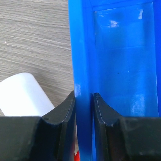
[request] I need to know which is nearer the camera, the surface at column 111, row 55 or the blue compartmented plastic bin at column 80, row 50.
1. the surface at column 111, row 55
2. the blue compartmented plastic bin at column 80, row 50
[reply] 2
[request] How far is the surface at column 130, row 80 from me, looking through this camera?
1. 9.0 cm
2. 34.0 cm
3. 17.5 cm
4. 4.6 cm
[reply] 3
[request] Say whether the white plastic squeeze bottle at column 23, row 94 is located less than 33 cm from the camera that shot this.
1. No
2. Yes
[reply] 2
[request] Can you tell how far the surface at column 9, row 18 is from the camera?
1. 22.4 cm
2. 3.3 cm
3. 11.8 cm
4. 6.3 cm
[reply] 1
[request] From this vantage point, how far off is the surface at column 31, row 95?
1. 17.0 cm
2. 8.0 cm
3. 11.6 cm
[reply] 1
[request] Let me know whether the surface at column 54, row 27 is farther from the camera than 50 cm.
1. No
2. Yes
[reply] 1
